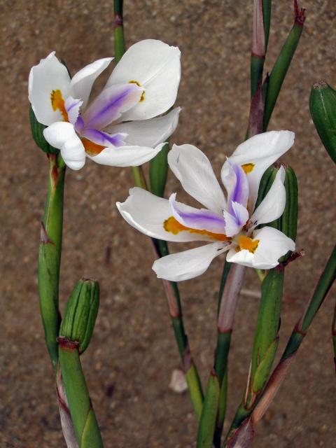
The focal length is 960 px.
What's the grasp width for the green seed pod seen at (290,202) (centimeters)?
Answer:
1.5
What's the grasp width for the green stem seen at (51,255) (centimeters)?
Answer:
0.8
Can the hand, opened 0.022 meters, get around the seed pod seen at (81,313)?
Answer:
Yes.
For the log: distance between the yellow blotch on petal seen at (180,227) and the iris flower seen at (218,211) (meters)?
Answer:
0.017
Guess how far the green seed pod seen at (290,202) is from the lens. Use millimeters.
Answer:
334
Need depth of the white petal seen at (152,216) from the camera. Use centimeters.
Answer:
34.4
